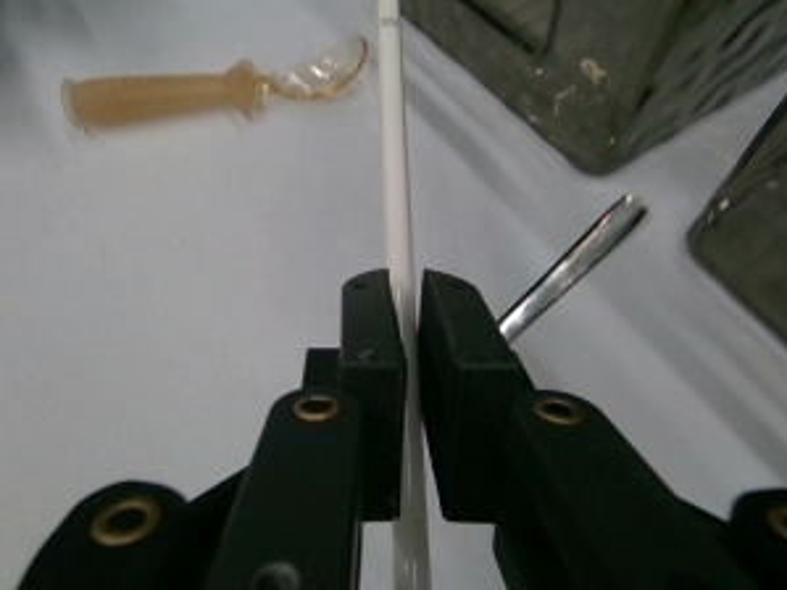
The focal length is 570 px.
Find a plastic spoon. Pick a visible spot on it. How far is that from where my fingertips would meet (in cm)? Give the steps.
Where the fingertips would meet: at (391, 307), depth ≈ 11.2 cm
Plastic spoon: at (109, 101), depth ≈ 23.6 cm
Ahead = object depth − fingertip depth = 23.6 − 11.2 = 12.4 cm
Right of the fingertips ≈ -10.7 cm
Down from the fingertips ≈ -7.8 cm
Total distance = √(ahead² + right² + down²) = √(12.4² + (-10.7)² + (-7.8)²) = 18.1 cm
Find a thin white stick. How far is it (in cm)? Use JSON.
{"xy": [411, 525], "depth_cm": 8.1}
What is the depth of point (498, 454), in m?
0.071
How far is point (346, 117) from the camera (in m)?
0.233
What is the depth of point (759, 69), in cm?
20.4
